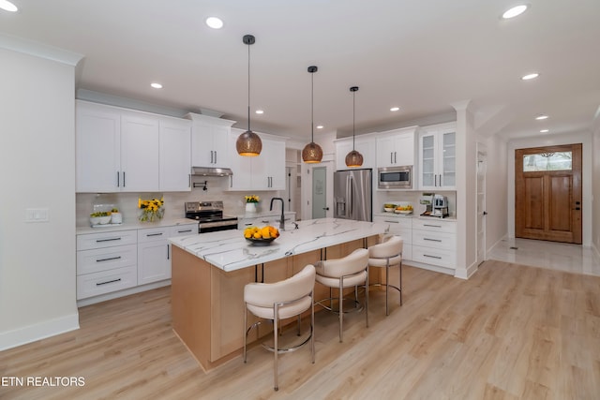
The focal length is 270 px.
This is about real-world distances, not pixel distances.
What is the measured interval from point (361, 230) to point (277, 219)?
2.43 meters

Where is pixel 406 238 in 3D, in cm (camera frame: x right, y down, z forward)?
(195, 70, 498)

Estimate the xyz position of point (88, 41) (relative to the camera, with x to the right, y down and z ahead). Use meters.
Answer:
(-1.90, -1.43, 2.45)

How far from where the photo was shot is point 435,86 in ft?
11.5

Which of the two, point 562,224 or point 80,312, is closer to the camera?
point 80,312

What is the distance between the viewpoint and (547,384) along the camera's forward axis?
1.99 meters

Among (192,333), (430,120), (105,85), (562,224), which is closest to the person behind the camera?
(192,333)

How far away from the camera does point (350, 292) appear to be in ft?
11.6

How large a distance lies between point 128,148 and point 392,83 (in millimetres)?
3581

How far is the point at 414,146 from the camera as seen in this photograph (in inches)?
192

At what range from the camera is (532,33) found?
2281mm

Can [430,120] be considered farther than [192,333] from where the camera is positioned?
Yes

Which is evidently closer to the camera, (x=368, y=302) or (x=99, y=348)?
(x=99, y=348)

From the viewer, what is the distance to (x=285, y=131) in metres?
6.23

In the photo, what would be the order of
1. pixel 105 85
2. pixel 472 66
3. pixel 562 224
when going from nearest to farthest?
pixel 472 66 → pixel 105 85 → pixel 562 224

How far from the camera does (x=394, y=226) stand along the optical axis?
514 cm

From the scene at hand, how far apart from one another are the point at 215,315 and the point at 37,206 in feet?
6.67

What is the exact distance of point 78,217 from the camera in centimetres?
364

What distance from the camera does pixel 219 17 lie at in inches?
82.6

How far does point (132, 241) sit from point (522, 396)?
4.13m

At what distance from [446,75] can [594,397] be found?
10.1 feet

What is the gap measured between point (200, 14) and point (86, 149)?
2.44 m

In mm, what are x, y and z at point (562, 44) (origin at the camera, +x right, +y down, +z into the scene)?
(2367, -1406, 2461)
